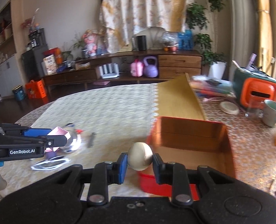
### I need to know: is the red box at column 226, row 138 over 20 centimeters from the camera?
Yes.

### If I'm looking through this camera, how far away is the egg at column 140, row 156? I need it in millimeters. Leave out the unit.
134

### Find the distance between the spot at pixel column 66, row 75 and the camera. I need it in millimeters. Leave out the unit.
2010

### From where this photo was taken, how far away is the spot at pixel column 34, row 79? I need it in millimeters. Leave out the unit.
2203

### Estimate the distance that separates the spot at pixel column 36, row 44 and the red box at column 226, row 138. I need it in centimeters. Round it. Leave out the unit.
299

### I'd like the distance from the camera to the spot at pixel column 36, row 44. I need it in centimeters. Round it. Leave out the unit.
201

